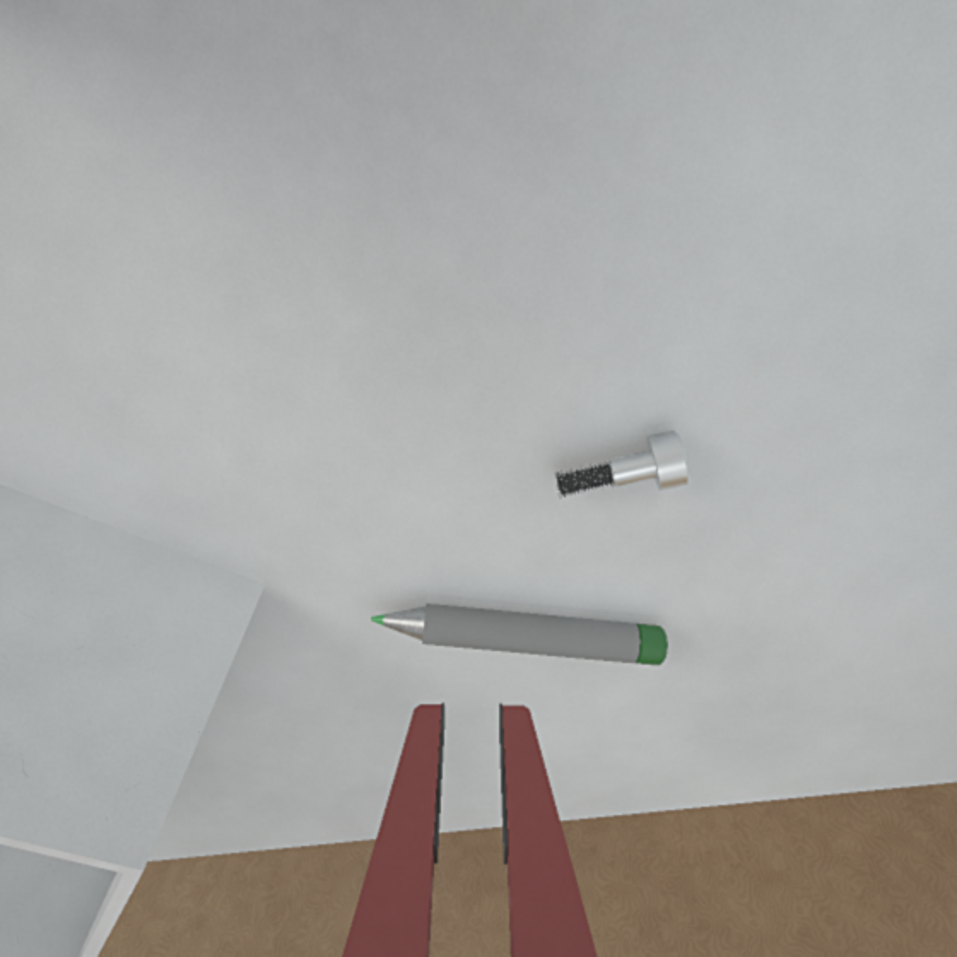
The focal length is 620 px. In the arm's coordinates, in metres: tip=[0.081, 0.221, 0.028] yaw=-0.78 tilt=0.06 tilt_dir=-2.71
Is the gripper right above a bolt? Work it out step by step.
Bolt: at (634, 469)
Going straight down, the gripper lands at: (479, 488)
Offset right in the image: about 0.041 m
Offset up in the image: about 0.015 m
Image right, in the arm's axes = (cos(yaw), sin(yaw)) = (cos(-0.78), sin(-0.78)) = (0.711, -0.703)
Image up, in the arm's axes = (-sin(yaw), cos(yaw)) = (0.703, 0.711)
Move = offset right * image right + offset up * image up = 0.041 * (0.711, -0.703) + 0.015 * (0.703, 0.711) = (0.040, -0.018) m
Goal = tip + move = (0.081, 0.221) + (0.040, -0.018) = (0.121, 0.203) m
Length of the move = sqrt(0.040^2 + (-0.018)^2) = 0.044 m
Lined up (within 0.02 m)? 0.044 >= 0.02, so no
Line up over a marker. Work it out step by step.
Marker: at (530, 633)
Going straight down, the gripper lands at: (479, 488)
Offset right in the image: about 0.017 m
Offset up in the image: about -0.049 m
Image right, in the arm's axes = (cos(yaw), sin(yaw)) = (cos(-0.78), sin(-0.78)) = (0.711, -0.703)
Image up, in the arm's axes = (-sin(yaw), cos(yaw)) = (0.703, 0.711)
Move = offset right * image right + offset up * image up = 0.017 * (0.711, -0.703) + (-0.049) * (0.703, 0.711) = (-0.022, -0.047) m
Goal = tip + move = (0.081, 0.221) + (-0.022, -0.047) = (0.059, 0.174) m
Length of the move = sqrt((-0.022)^2 + (-0.047)^2) = 0.052 m
Lined up already (within 0.02 m)? 0.052 >= 0.02, so no
